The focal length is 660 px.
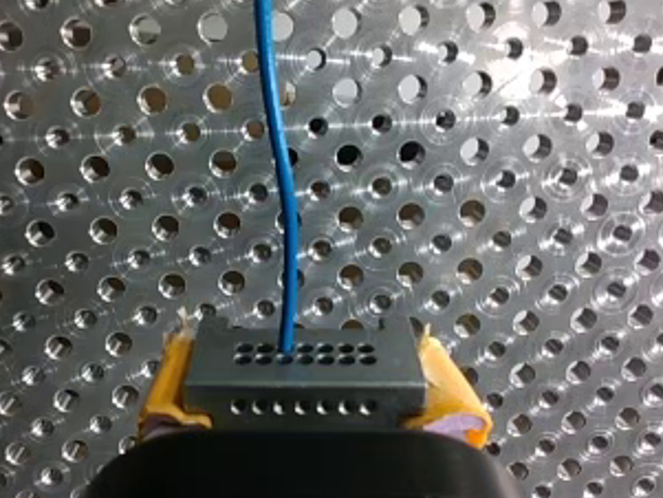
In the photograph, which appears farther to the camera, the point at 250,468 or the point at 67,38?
the point at 67,38

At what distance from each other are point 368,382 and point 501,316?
12.5 cm

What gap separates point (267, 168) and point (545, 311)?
107mm

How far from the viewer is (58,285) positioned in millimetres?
218

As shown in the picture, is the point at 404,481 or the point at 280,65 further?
the point at 280,65

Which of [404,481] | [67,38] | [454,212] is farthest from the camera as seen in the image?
[454,212]

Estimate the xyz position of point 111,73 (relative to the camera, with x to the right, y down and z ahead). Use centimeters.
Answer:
(-6.7, -5.3, 19.9)

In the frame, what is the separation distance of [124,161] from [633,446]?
20.8 cm

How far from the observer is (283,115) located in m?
0.206

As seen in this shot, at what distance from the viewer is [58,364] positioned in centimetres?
22.3

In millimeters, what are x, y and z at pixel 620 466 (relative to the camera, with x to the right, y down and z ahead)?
(109, 82, 258)

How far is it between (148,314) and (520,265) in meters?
0.129

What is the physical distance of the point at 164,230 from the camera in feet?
0.711

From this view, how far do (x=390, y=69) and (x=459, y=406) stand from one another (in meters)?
0.119

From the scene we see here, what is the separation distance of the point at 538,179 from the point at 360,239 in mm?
60

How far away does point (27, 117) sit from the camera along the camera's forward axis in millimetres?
200

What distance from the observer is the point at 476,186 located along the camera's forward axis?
0.218m

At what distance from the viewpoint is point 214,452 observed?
8.1 cm

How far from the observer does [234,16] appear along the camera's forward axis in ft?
0.647

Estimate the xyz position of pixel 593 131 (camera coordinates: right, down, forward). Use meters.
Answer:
(0.083, -0.037, 0.217)

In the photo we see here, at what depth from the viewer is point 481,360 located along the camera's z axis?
0.236 m

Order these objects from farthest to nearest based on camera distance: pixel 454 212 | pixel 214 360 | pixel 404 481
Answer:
pixel 454 212, pixel 214 360, pixel 404 481

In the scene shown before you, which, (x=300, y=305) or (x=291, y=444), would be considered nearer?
(x=291, y=444)
